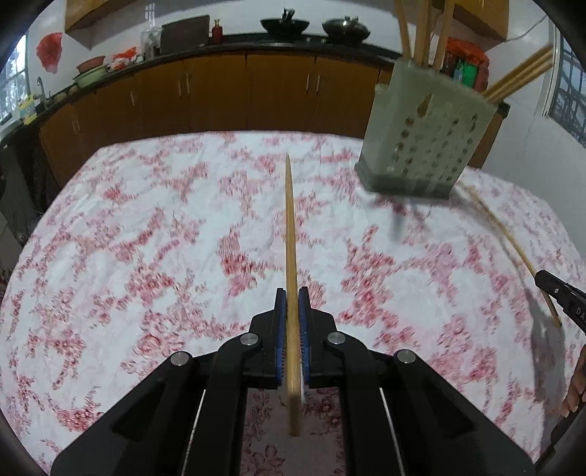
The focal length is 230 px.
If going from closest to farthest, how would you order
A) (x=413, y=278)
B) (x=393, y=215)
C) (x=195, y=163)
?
(x=413, y=278) → (x=393, y=215) → (x=195, y=163)

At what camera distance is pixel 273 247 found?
0.577 ft

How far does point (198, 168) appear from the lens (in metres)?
0.242

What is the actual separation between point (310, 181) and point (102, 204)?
0.811 feet

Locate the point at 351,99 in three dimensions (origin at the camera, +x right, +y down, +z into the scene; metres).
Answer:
(0.352, -0.823, 1.136)

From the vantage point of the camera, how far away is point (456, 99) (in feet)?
0.455

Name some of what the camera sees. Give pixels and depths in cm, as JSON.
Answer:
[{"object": "brown cabinets", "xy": [220, 95], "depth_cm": 110.1}, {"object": "floral cloth", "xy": [147, 227], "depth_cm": 17.8}, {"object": "chopstick", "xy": [290, 227], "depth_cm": 16.2}]

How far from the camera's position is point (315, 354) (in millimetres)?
71

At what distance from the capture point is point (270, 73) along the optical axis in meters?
1.019

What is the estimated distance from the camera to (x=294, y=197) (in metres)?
0.216

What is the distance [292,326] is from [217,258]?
0.295 feet

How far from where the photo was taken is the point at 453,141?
180mm

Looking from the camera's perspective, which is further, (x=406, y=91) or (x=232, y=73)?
(x=232, y=73)

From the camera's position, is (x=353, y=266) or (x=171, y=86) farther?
(x=171, y=86)

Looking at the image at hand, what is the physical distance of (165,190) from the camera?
21.3cm

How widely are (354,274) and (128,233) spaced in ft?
0.666

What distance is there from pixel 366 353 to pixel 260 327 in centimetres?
4.2

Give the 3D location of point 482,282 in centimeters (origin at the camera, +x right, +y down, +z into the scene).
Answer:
(19.0, 4.5, 16.2)
